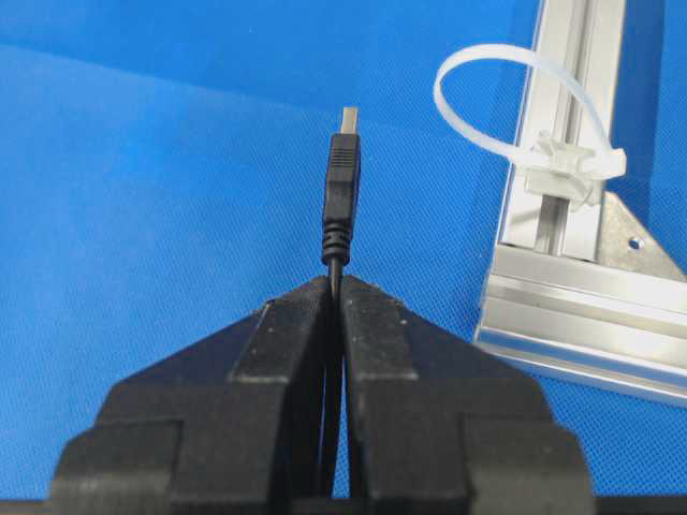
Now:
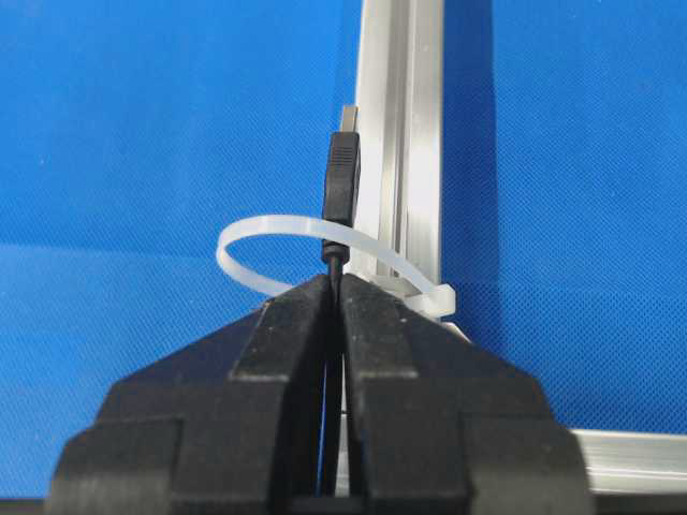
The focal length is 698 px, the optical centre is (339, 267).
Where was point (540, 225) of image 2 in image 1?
out of view
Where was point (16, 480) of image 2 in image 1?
[210, 274]
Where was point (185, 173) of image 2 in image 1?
[373, 53]
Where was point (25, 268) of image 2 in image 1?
[229, 112]
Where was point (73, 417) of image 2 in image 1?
[261, 234]
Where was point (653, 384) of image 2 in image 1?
out of view
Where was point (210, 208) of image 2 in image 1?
[394, 84]
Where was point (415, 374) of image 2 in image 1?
on the gripper
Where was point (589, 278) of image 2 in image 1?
out of view
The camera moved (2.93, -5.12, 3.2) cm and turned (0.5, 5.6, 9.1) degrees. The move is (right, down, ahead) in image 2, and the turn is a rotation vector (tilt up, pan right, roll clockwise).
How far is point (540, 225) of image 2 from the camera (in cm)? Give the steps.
In image 1: out of view, so can't triangulate
Estimated depth ≈ 24.2 cm
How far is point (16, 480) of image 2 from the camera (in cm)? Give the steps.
In image 1: (210, 274)
Lens distortion: small
Without the rotation = (210, 274) rotated by (-0.5, -5.6, -9.1) degrees = (141, 307)
Parallax in y = 307 - 480 = -173 px
Pixels from centre = 307 - 267 = 40 px
Depth = (focal length · move down - pixels from centre · move ahead) / parallax = (698 · (-5.12) - 40 · 3.2) / (-173) = (-3573.76 - 128) / (-173) = -3701.76 / (-173) = 21.4 cm
